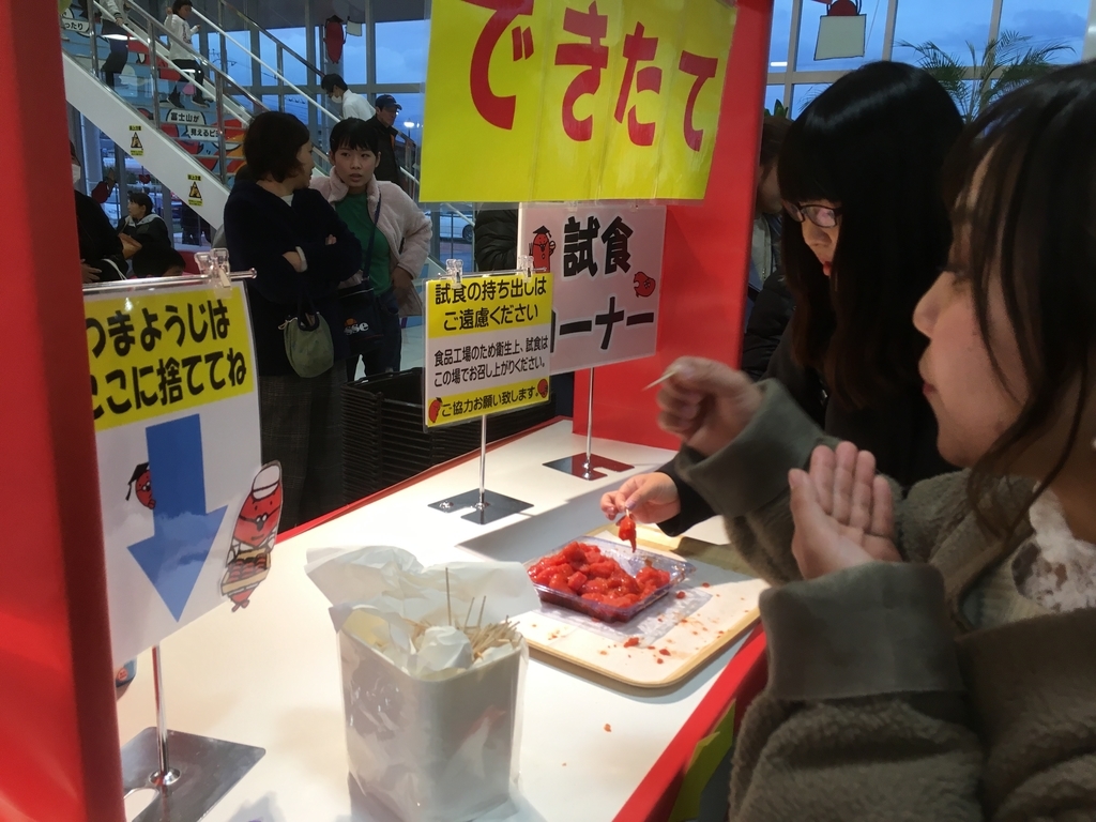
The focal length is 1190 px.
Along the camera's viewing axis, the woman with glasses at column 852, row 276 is 144cm out.
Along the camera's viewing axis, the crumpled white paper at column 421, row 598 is 103cm out.
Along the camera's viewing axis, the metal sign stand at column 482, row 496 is 165cm out.
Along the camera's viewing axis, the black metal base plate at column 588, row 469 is 186cm out.
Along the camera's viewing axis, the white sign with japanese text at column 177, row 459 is 94cm out.
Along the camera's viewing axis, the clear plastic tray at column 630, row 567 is 149cm out.
